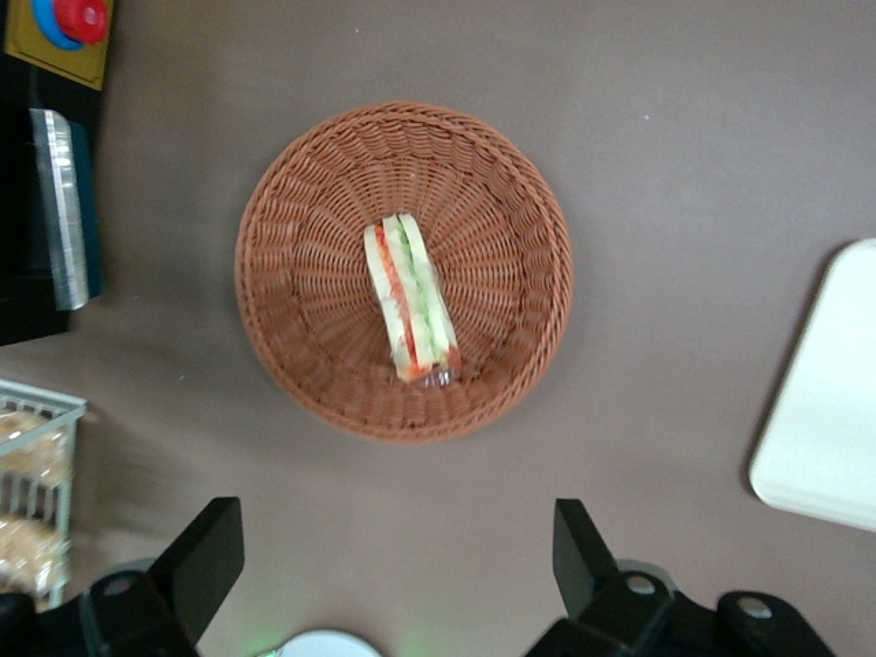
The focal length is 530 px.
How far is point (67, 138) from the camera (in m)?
0.403
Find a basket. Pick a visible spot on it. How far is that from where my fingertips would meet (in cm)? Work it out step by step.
Where the fingertips would meet: at (402, 505), depth ≈ 16.3 cm
Basket: at (303, 233), depth ≈ 50.4 cm
Ahead = object depth - fingertip depth = 50.4 - 16.3 = 34.1 cm
Right of the fingertips ≈ -11.9 cm
Down from the fingertips ≈ -15.0 cm
Distance = √(ahead² + right² + down²) = √(34.1² + (-11.9)² + (-15.0)²) = 39.1 cm
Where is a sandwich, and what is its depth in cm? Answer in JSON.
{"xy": [409, 304], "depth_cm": 41.5}
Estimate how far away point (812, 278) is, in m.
0.482
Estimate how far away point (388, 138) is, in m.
0.456
